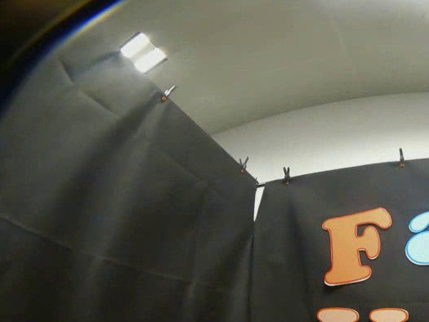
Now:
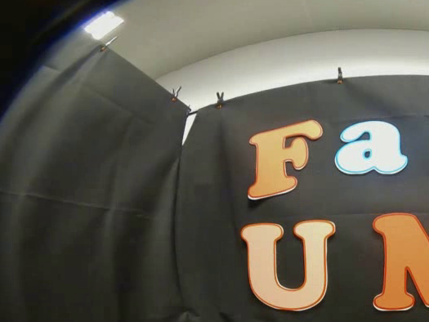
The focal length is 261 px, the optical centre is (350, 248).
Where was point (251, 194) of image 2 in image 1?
[327, 280]
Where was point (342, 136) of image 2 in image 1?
[411, 226]
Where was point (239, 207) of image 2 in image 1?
[314, 290]
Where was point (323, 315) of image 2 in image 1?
out of view
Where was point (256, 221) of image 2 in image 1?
[332, 306]
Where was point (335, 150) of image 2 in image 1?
[405, 241]
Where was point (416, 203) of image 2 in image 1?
out of view
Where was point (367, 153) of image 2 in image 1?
out of view
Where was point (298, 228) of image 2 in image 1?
[373, 314]
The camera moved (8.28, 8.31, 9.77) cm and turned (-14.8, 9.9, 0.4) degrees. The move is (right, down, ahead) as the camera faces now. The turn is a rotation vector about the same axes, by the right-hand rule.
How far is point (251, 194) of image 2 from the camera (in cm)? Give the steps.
Same point in image 1: (327, 280)
Lens distortion: too large to triangulate
Depth by eye ≈ 77.5 cm
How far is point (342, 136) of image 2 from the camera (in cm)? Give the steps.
Same point in image 1: (411, 226)
Lens distortion: too large to triangulate
Depth by eye ≈ 73.3 cm
